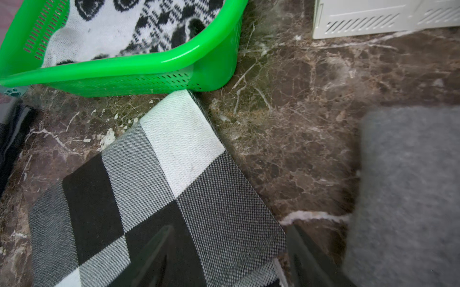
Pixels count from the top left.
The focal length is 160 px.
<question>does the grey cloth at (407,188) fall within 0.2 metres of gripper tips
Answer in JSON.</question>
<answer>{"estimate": true}</answer>
